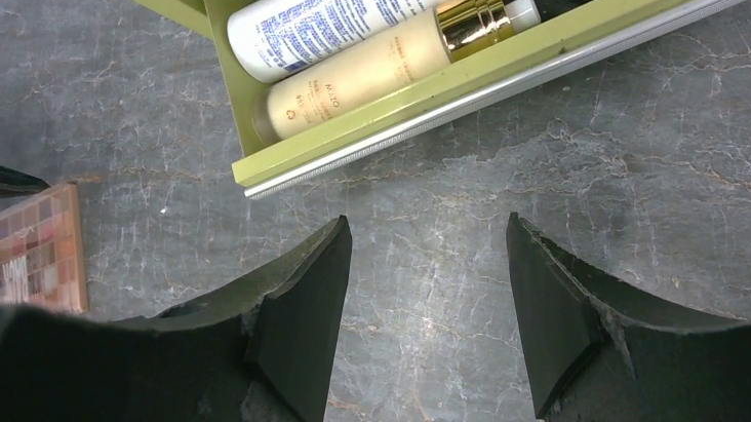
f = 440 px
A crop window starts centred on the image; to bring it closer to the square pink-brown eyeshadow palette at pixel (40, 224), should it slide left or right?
Left.
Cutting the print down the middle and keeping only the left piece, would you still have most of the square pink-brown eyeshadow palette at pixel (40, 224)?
Yes.
